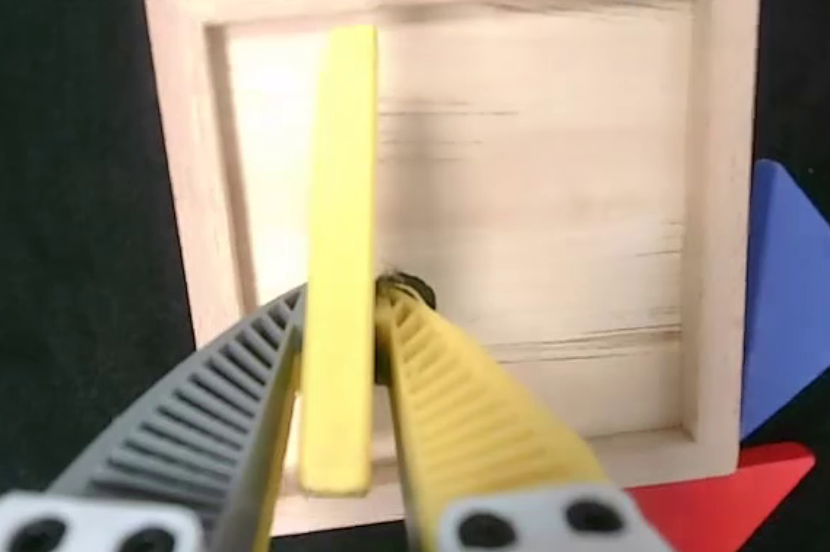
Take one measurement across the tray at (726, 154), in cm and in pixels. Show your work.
Physical span ≈ 11.9 cm
Edge pixels: (181, 244), (748, 199)
Span in pixels = sqrt((748 - 181)^2 + (244 - 199)^2) = 569 px
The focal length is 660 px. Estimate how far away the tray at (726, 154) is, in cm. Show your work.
Distance = focal length * physical span / span in pixels = 660 * 11.9 / 569 = 13.8 cm
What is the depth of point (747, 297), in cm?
15.4
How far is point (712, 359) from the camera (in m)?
0.149
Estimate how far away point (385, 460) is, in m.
0.153
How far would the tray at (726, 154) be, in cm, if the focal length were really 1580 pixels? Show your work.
Distance = focal length * physical span / span in pixels = 1580 * 11.9 / 569 = 33.0 cm
